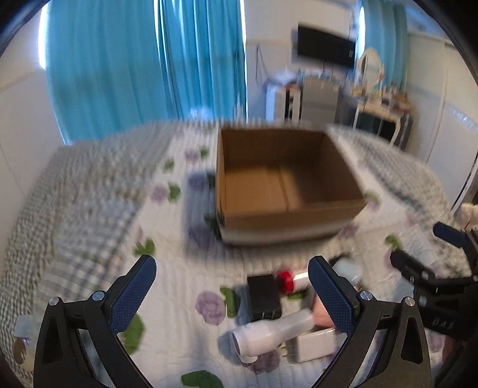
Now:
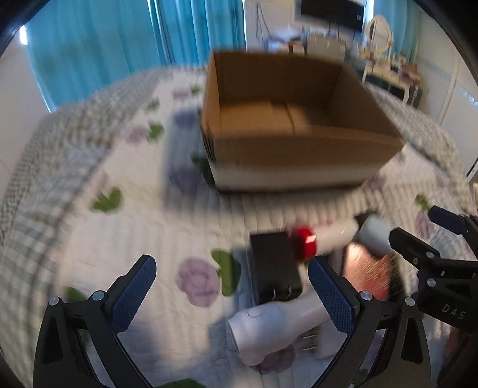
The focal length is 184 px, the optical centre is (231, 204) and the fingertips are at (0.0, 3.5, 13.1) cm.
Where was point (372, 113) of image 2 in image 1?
[347, 177]
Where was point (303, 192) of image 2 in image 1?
[288, 244]
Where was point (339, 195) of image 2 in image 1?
[317, 244]
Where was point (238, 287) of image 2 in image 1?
[238, 312]
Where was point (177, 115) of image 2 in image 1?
[190, 177]
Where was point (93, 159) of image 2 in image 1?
[127, 212]
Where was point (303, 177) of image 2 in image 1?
[286, 236]
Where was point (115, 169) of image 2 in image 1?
[146, 224]
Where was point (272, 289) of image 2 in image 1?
[262, 311]
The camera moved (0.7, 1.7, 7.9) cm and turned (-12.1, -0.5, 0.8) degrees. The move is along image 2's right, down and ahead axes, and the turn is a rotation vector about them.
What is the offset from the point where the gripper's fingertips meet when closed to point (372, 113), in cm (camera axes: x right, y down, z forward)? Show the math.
Same point in image 1: (347, 177)
Lens distortion: too large to triangulate
Estimated depth ≈ 17.2 cm
Right of the camera ≈ 19.0 cm
Down from the camera ≈ -12.3 cm
Offset = (right, down, depth) - fingertips = (19.0, -12.3, 17.2) - (0.0, 3.5, 13.1) = (19.0, -15.8, 4.1) cm
Between the fingers? no
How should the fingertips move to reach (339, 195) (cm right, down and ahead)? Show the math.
Same point in image 1: (317, 244)
Lens distortion: too large to triangulate
Estimated depth ≈ 21.7 cm
Right of the camera ≈ 14.4 cm
Down from the camera ≈ -1.2 cm
Offset = (right, down, depth) - fingertips = (14.4, -1.2, 21.7) - (0.0, 3.5, 13.1) = (14.4, -4.7, 8.6) cm
Between the fingers? no
